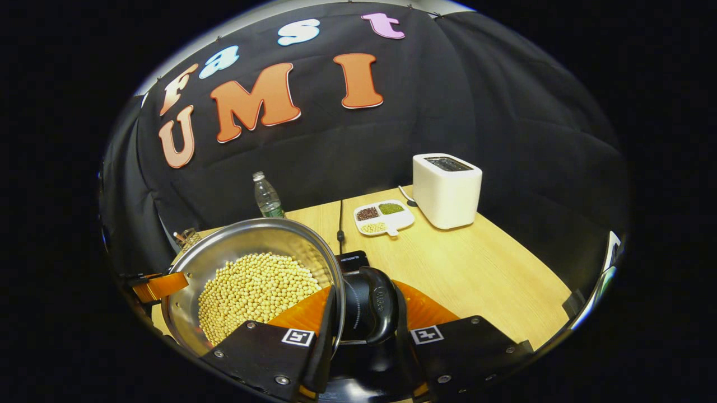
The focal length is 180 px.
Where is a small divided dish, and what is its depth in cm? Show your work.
Pixel: (369, 216)
Opposite edges: (357, 225), (411, 213)
Apparent size = √((411 − 357)² + (225 − 213)²) = 55 px
True size ≈ 14.8 cm
Depth = focal length × true size / apparent size = 180 × 14.8 / 55 = 48.4 cm
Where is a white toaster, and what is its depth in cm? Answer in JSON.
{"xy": [446, 178], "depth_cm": 31.2}
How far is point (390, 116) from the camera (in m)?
0.57
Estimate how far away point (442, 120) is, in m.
0.61
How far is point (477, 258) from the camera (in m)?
0.29
